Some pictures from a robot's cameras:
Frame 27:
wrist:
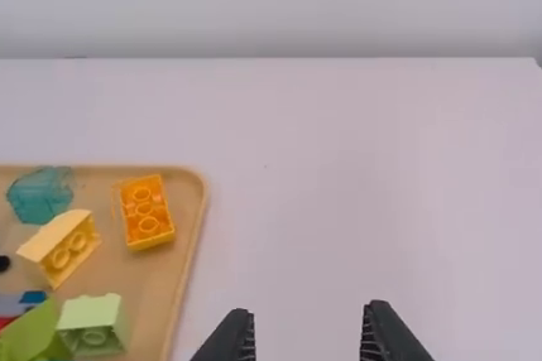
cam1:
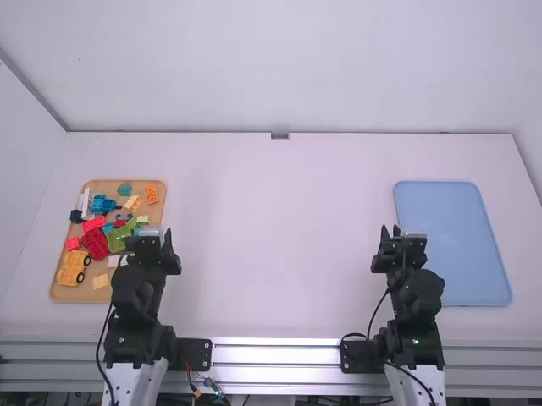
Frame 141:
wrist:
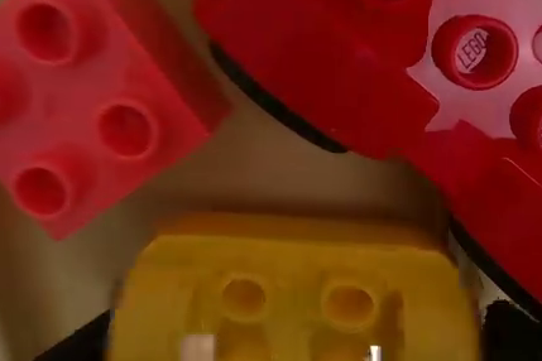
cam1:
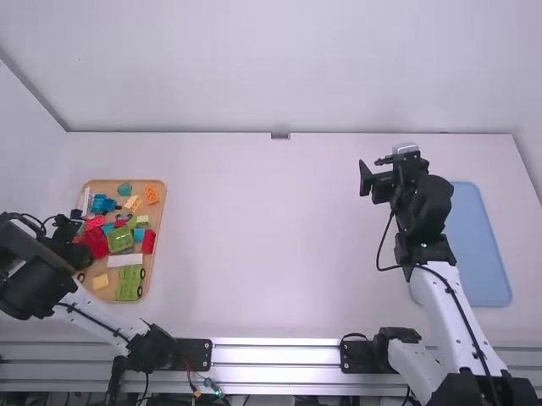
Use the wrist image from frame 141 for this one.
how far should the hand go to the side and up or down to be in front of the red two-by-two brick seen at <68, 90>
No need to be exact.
35 millimeters left, 49 millimeters up
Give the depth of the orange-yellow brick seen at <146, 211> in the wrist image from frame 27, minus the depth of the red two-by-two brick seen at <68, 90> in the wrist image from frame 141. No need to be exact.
279 millimeters
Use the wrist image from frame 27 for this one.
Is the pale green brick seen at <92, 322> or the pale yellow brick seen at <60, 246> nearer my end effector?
the pale green brick
